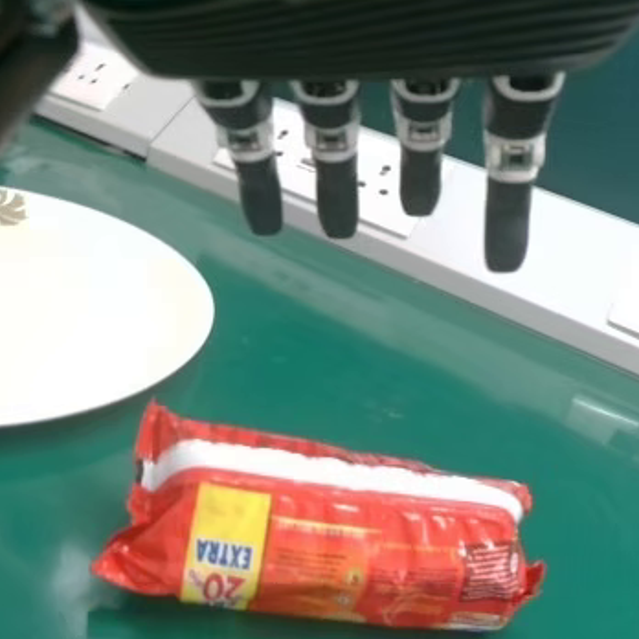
[request] Not the length, the width: how wide is the red foil biscuit packet, in mm?
[reply] Roughly 56 mm.
[request] Which one is more in the foreground, the red foil biscuit packet or the plate?
[reply] Going with the red foil biscuit packet.
